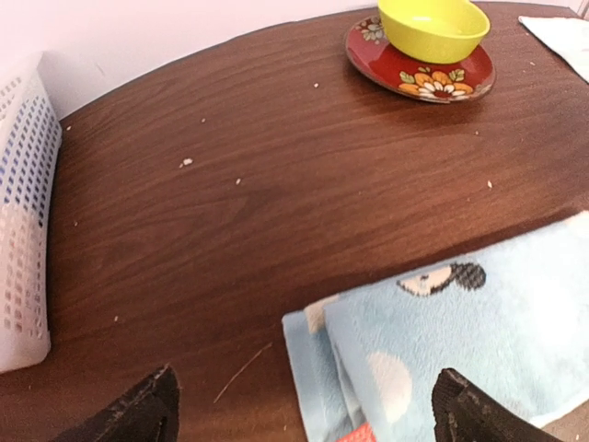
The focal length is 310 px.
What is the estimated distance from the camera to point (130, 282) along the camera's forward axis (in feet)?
0.694

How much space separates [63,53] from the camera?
247mm

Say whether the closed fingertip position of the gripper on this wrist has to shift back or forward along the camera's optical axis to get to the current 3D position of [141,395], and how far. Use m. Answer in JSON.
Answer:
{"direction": "back", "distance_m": 0.022}

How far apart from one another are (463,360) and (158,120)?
1.074 feet

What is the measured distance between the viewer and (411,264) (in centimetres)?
19.7

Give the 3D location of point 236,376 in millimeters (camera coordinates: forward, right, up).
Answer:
(179, -42, -93)

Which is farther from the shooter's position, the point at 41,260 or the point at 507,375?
the point at 41,260

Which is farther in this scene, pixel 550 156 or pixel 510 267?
pixel 550 156

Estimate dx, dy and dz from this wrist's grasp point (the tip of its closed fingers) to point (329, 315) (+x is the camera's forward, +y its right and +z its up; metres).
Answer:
(0.074, 0.014, 0.006)

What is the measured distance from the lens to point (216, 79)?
29.2 cm

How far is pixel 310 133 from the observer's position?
0.248m

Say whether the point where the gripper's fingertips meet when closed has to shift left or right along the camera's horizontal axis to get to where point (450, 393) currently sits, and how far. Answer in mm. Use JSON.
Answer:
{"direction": "right", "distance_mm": 45}

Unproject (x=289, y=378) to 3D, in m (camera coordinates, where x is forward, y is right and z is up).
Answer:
(0.176, -0.008, -0.092)

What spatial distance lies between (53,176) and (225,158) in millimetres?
219

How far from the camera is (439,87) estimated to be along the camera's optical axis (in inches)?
9.83

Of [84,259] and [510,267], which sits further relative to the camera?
[84,259]

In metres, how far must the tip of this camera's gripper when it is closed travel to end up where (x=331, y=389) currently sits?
0.080

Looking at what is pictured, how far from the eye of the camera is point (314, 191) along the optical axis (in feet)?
0.741

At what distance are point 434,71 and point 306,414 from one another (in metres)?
0.309

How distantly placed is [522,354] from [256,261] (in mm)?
184

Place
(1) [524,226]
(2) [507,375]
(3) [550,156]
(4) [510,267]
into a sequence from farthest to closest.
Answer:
(3) [550,156]
(1) [524,226]
(4) [510,267]
(2) [507,375]

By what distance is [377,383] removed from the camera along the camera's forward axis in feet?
0.508

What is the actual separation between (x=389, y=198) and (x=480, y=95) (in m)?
0.139

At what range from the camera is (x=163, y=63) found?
0.319 m

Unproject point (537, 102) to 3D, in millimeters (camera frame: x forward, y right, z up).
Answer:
(246, 250, 136)

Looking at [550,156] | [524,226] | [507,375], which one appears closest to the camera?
[507,375]

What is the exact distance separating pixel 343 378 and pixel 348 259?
0.078 metres
